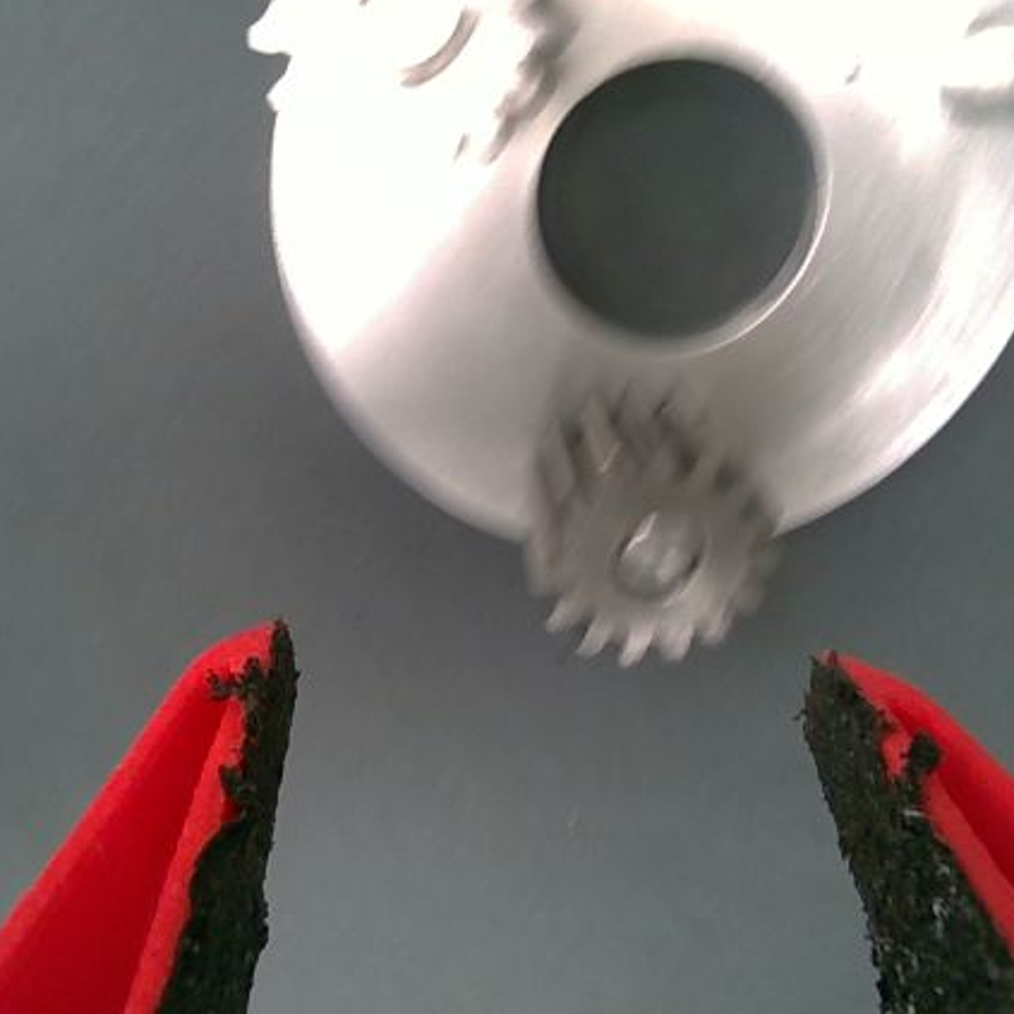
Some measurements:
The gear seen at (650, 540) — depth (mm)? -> 151 mm
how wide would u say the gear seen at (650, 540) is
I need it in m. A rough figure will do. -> 0.04 m
